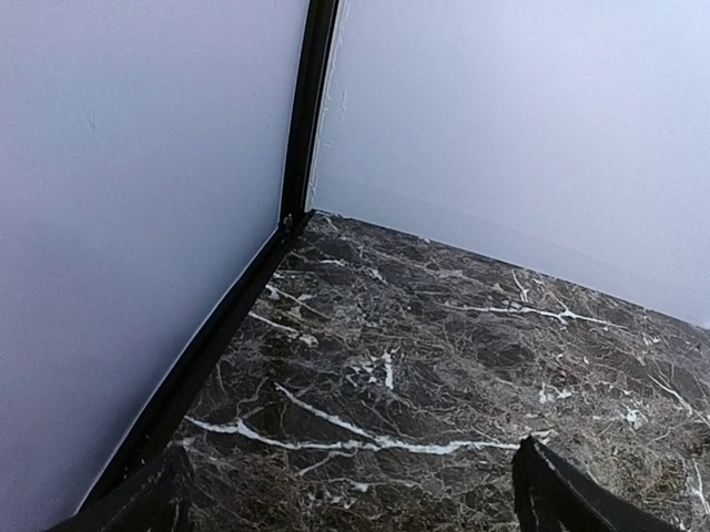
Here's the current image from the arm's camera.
Which of pixel [379, 103] and pixel [67, 61] is at the front, depth-wise?
Answer:
Pixel [67, 61]
Out of pixel [605, 296] and pixel [190, 450], which is closer in?
Answer:
Pixel [190, 450]
Depth to pixel [173, 327], please.
Answer:
~29.1cm
Is pixel [413, 276] located more distant from the camera compared to pixel [276, 517]? True or false?
Answer:
True
What is the distance between pixel [173, 327] and pixel [379, 103], measured point to point?
Answer:
~36.4cm
From pixel [67, 61], how far is pixel [276, 517]?
Answer:
~26.1cm
